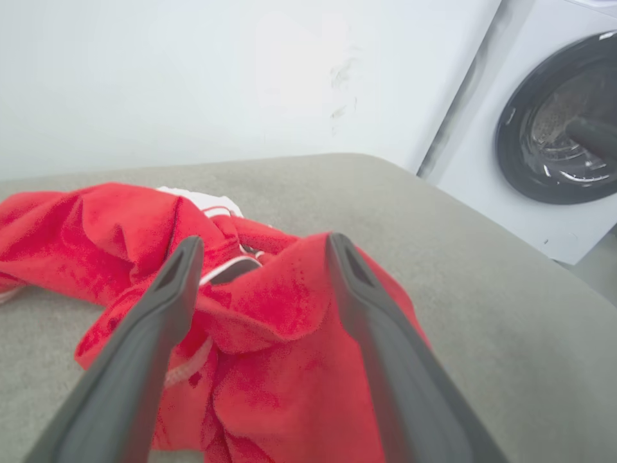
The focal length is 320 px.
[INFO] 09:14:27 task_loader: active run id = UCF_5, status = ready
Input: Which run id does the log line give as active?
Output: The run id is UCF_5.
Input: Camera-to-white washing machine at 487,160 range in centimetres?
Output: 104.6 centimeters
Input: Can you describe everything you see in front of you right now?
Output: A crumpled red cloth with some white trim lies on a grey surface, and my two gripper fingers are reaching over it. Behind the surface is a plain white wall with a few faint marks. At the upper right there is a white front-loading machine with a dark round door.
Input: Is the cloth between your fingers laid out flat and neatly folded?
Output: No, the cloth is crumpled in a loose heap.
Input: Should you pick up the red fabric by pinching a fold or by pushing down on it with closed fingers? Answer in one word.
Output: Pinching
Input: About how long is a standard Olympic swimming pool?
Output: A standard Olympic swimming pool is 50 metres long.
